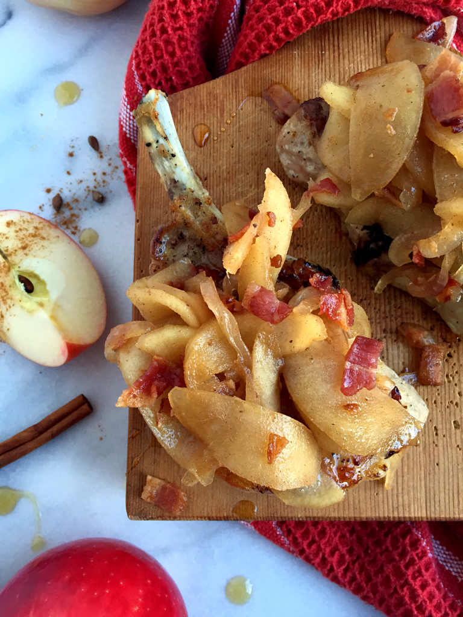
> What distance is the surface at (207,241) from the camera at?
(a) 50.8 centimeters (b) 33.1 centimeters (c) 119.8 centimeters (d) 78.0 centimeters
b
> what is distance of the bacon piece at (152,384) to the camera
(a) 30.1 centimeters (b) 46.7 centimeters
a
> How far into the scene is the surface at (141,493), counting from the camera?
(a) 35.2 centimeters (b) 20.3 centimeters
a
